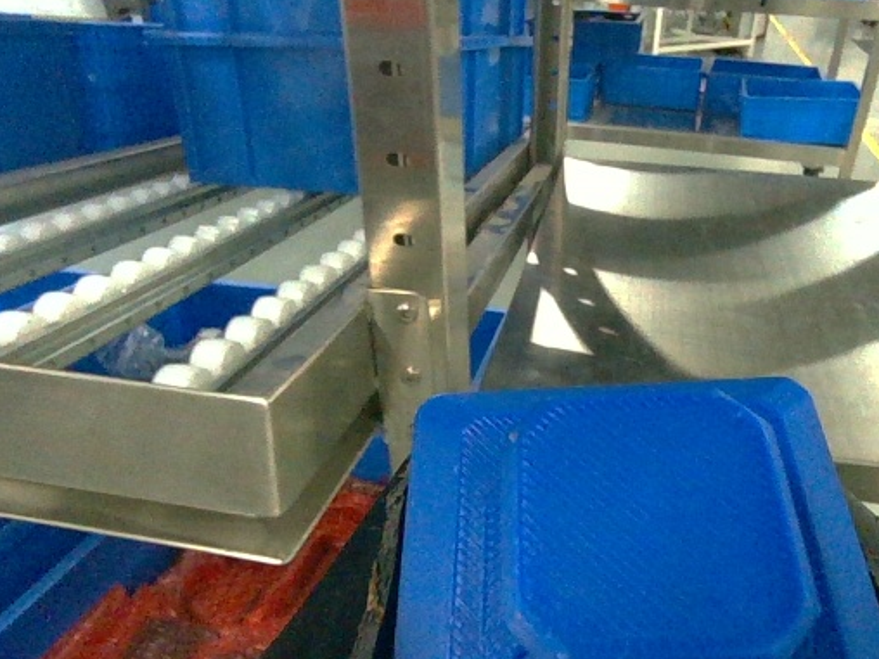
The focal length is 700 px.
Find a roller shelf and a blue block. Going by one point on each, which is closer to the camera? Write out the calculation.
Roller shelf: pixel (179, 445), depth ≈ 33.8 cm
Blue block: pixel (644, 561), depth ≈ 6.5 cm
Comparison: 6.5 < 33.8
Closer: blue block
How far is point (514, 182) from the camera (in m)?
0.937
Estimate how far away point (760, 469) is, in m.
0.070
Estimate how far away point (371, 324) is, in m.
0.445
